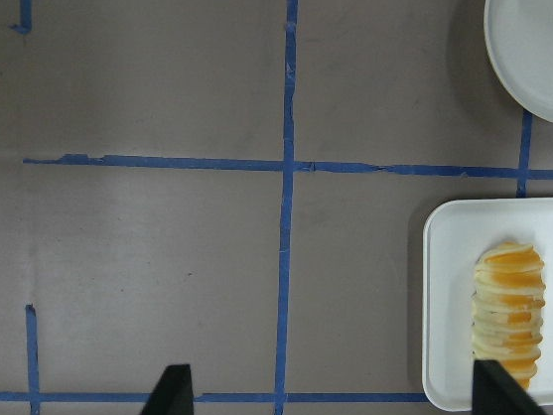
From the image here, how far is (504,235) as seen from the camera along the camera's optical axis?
18.20 inches

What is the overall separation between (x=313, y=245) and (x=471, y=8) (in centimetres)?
27.5

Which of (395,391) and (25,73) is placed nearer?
(25,73)

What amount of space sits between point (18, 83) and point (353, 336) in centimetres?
40.3

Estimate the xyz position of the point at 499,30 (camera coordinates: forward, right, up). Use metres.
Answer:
(0.429, 0.212, 0.169)

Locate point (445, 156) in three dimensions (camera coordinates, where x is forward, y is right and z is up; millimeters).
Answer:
(452, 167, 51)

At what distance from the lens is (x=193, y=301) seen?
1.522 feet

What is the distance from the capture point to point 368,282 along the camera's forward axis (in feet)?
1.530

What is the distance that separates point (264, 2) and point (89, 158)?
21.9cm

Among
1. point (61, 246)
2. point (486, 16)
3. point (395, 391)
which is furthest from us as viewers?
point (395, 391)

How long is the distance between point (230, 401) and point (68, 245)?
8.87 inches

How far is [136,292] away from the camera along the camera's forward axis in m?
0.461

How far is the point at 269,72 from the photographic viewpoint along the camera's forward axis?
0.438 meters

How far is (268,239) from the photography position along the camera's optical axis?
45.8 centimetres

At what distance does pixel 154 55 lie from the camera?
43.3cm

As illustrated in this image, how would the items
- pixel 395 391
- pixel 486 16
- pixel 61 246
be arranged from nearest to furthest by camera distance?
pixel 486 16
pixel 61 246
pixel 395 391

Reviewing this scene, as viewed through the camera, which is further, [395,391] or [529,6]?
[395,391]

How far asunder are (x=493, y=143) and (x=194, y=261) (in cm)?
32.0

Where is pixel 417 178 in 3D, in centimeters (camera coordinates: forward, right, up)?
(45.4, 14.0, 2.9)

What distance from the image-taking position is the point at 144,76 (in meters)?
0.435

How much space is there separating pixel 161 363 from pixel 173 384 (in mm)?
366

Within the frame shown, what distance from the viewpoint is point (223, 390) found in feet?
1.563

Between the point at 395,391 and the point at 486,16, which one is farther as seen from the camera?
the point at 395,391
